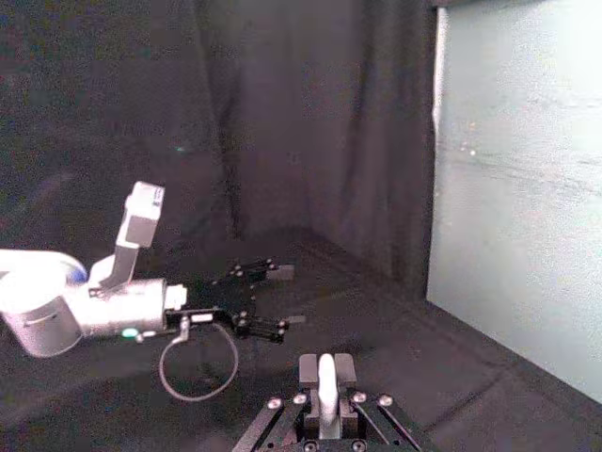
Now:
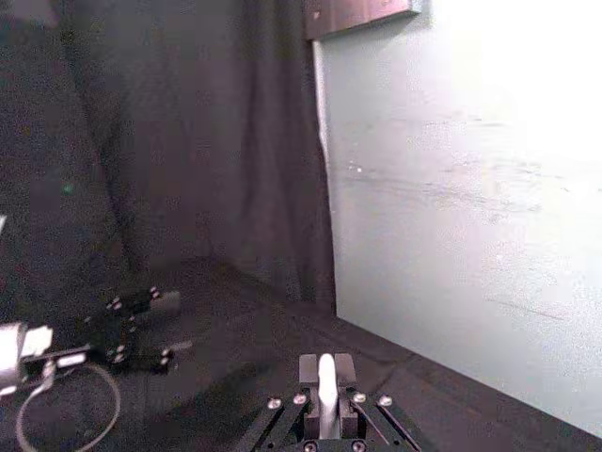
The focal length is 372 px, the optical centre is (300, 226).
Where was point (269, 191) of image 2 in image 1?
[372, 167]
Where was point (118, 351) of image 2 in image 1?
[242, 316]
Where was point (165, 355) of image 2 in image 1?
[281, 326]
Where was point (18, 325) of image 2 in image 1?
[161, 281]
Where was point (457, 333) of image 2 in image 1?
[566, 340]
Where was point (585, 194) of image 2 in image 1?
out of view
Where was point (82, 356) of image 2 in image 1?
[210, 315]
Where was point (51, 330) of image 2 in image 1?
[186, 289]
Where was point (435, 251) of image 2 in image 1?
[552, 249]
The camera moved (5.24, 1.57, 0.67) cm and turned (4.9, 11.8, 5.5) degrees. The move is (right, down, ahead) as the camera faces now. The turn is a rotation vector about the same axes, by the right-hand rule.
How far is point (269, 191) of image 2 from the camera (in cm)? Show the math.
Same point in image 1: (372, 167)
Lens distortion: small
Corrected for the turn = (372, 167) rotated by (-4.9, -11.8, -5.5) degrees = (290, 197)
Parallax in x = 290 - 269 = 21 px
Pixels from centre = 290 - 300 = -10 px
Depth = (focal length * move right - pixels from centre * move ahead) / parallax = (372 * 5.24 - (-10) * 0.67) / 21 = (1949.28 - (-6.7)) / 21 = 1955.98 / 21 = 93.1 cm
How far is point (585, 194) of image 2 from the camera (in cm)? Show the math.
Same point in image 1: out of view, so can't triangulate
Depth by eye: about 56.5 cm
